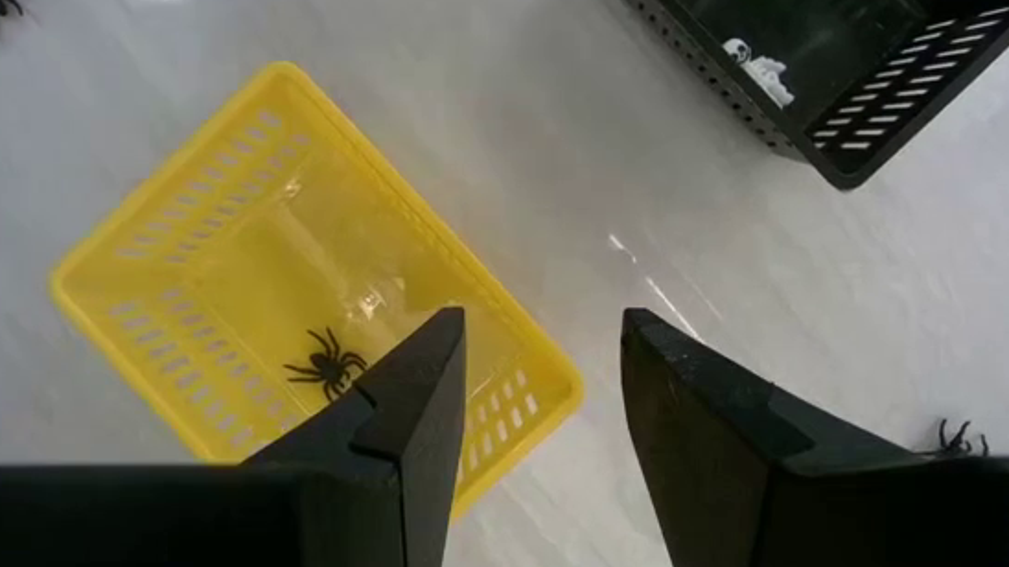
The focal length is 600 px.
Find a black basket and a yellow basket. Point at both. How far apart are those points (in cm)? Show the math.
Black basket: at (816, 26), depth ~ 24.7 cm
Yellow basket: at (282, 282), depth ~ 25.1 cm
Offset across the image ~ 24.6 cm
Depth offset = 25.1 - 24.7 = 0.4 cm
Straight-line distance = sqrt(offset across the image**2 + depth offset**2) = sqrt(24.6**2 + 0.4**2) = 24.6 cm
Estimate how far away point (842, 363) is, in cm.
25.3
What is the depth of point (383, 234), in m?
0.25
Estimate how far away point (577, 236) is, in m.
0.25
